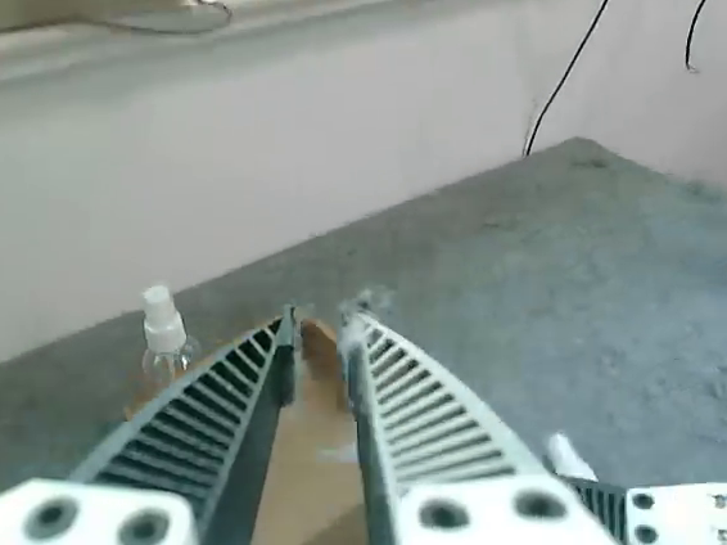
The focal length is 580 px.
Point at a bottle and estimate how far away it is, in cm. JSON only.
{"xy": [168, 352], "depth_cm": 35.1}
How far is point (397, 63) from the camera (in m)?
0.596
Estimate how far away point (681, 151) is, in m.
0.986
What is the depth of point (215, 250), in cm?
56.8
